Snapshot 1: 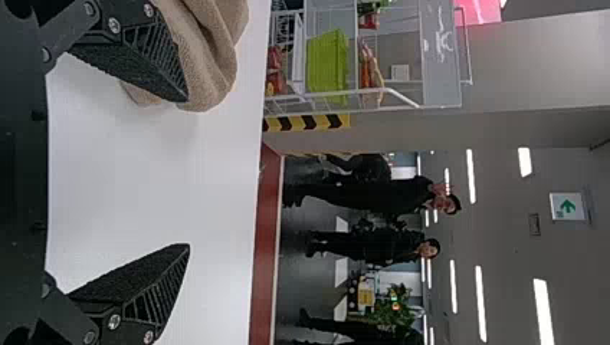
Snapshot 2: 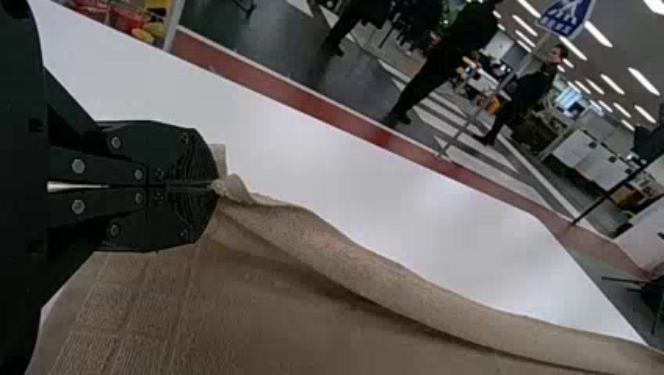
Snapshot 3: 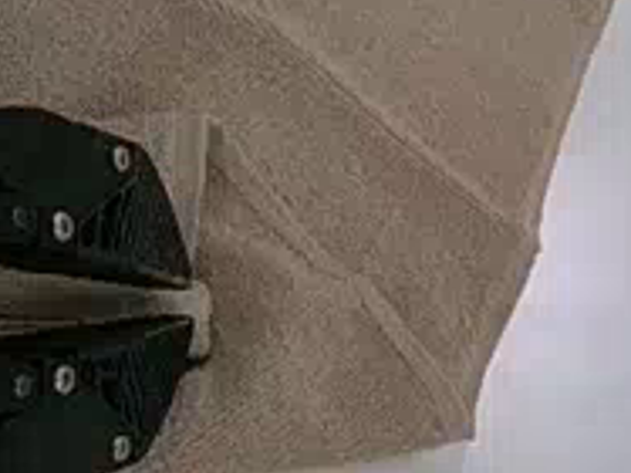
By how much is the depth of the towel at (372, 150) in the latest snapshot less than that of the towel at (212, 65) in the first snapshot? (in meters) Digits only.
0.05
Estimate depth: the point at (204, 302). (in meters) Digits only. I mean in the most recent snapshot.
0.23
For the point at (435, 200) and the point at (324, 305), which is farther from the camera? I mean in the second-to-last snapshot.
point at (435, 200)
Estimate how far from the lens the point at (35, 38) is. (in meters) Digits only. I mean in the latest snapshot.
0.25
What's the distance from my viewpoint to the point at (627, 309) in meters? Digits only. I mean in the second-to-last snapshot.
3.40
